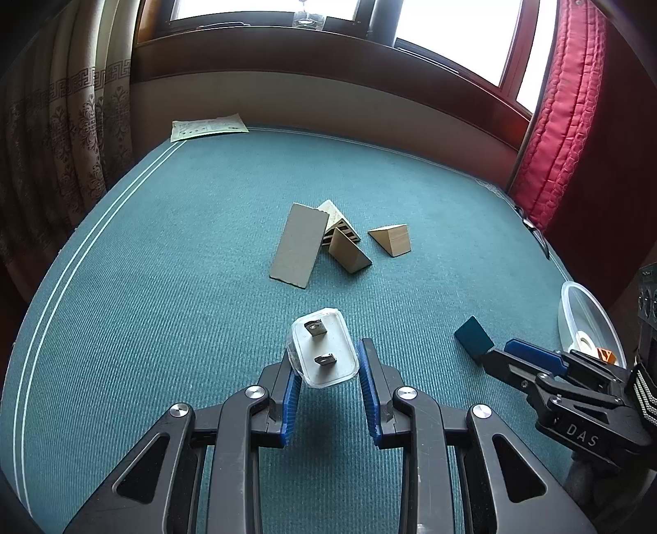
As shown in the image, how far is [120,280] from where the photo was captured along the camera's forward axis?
0.490 feet

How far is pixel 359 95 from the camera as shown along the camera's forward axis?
0.44m

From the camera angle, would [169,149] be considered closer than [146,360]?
No

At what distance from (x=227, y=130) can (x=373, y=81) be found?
0.33 meters

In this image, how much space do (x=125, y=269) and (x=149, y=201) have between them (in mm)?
103

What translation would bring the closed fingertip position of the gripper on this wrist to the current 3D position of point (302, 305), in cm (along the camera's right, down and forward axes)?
(-1.8, -1.5, 4.6)

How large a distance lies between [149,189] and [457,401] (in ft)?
1.21

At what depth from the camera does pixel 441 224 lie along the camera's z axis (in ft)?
0.99

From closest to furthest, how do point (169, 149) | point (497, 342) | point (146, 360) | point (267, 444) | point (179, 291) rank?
point (267, 444) < point (146, 360) < point (179, 291) < point (497, 342) < point (169, 149)

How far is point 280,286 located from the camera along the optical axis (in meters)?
0.18

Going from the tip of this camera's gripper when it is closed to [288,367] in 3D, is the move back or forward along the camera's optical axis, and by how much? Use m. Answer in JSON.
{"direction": "back", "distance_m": 0.034}

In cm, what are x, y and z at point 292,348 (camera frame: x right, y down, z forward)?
(-1.4, 2.9, 9.8)

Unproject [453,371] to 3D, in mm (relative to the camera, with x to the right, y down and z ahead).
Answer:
(93, 69, 162)

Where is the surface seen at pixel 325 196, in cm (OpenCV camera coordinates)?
(-0.4, -9.4, 28.3)

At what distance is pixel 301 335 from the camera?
99 millimetres

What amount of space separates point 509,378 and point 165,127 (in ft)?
2.40

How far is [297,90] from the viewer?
0.43 meters

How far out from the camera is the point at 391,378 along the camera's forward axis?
89 mm

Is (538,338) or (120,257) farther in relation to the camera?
(538,338)

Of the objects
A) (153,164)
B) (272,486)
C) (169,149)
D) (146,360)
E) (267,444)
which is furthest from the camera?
(169,149)

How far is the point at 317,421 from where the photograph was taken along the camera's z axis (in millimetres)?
124

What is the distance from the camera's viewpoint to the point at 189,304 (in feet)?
0.51

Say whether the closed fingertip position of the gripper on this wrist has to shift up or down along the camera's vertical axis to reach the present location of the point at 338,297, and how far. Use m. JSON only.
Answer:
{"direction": "up", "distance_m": 0.020}

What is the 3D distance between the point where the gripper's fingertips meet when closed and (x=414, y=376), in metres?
0.07

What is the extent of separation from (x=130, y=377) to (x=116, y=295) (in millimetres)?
69

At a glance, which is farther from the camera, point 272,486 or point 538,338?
point 538,338

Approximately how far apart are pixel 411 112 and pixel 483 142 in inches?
8.91
